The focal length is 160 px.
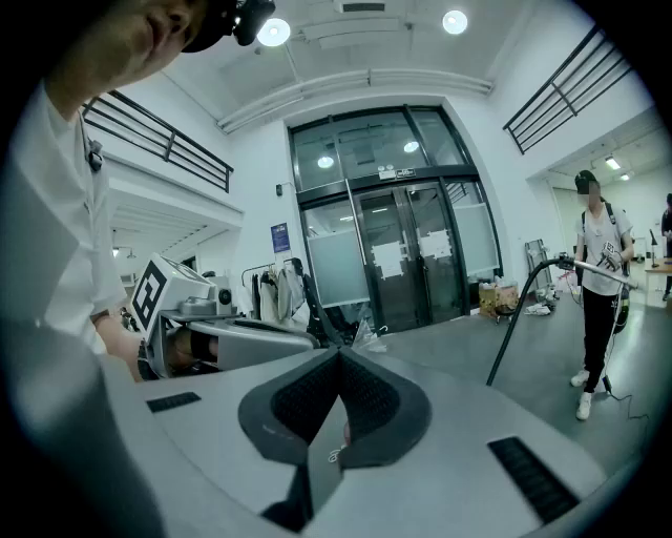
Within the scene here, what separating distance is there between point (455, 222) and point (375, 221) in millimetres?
1412

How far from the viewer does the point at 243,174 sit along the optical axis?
2.52 m

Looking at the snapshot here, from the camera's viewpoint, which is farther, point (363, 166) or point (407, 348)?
point (363, 166)

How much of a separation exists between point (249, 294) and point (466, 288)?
11.765ft

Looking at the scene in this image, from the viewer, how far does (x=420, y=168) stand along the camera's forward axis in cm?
239.2

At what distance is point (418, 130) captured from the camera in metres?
2.48

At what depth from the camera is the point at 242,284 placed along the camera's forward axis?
241.4 centimetres

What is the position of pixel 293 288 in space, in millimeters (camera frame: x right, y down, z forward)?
(-588, 279, 2050)

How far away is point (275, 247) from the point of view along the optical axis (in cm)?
240.3

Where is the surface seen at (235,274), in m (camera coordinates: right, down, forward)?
(-1.768, 0.128, 2.474)

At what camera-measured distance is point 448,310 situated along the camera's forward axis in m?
2.45

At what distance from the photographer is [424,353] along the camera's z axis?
1751mm

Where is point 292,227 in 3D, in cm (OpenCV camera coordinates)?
(-70.7, -62.3, 238.3)

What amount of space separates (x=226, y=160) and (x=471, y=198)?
4993 mm

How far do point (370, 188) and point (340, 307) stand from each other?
2158 millimetres

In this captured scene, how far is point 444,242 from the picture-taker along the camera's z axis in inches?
94.68

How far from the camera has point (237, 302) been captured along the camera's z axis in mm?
2152

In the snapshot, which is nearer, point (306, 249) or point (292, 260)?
point (292, 260)

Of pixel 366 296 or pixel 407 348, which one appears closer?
pixel 407 348

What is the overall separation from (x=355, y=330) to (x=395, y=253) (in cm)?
154.1

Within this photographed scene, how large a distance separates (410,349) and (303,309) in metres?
1.58
